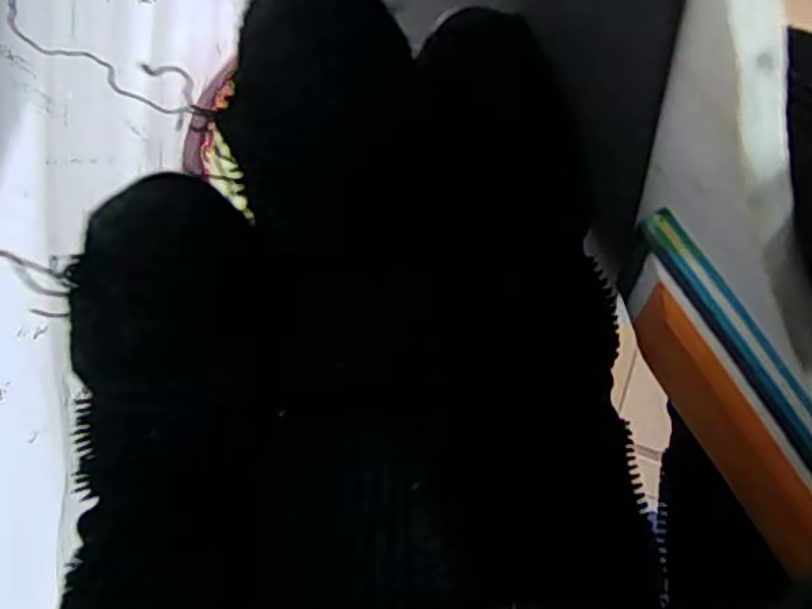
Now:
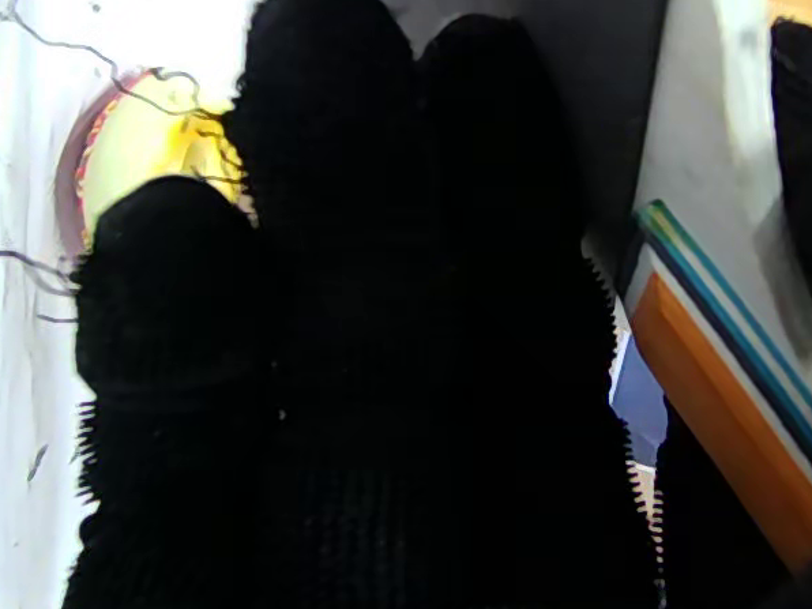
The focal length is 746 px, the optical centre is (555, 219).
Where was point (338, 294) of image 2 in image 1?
moved
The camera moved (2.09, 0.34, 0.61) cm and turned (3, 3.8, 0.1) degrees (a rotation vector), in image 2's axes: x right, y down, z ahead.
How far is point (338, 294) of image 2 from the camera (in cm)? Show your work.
Match in image 1: it moved, so can't triangulate
Depth by eye ≈ 8.7 cm
